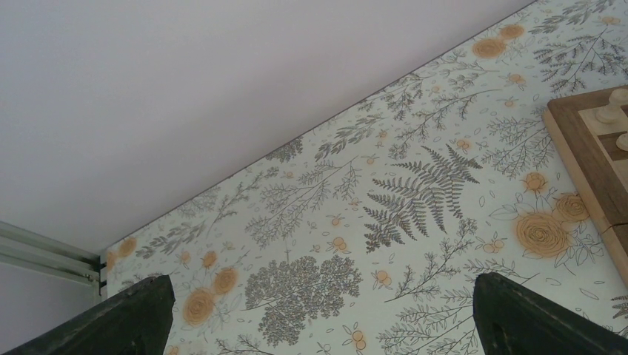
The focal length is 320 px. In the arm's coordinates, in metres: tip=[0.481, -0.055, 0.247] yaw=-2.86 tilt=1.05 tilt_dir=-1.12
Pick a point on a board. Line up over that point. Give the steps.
Board: at (583, 137)
Going straight down, the gripper lands: below the picture
Gap right in the picture ≈ 0.202 m
Gap up in the picture ≈ 0.178 m
Picture right, in the arm's axes = (cos(yaw), sin(yaw)) = (cos(-2.86), sin(-2.86)) = (-0.961, -0.278)
Picture up, in the arm's axes = (-sin(yaw), cos(yaw)) = (0.278, -0.961)
Move = gap right × picture right + gap up × picture up = 0.202 × (-0.961, -0.278) + 0.178 × (0.278, -0.961) = (-0.145, -0.227) m
Target = tip + move = (0.481, -0.055) + (-0.145, -0.227) = (0.336, -0.282) m
Length of the move = √((-0.145)² + (-0.227)²) = 0.269 m
Lined up before moving (within 0.02 m)? 0.269 ≥ 0.02, so no
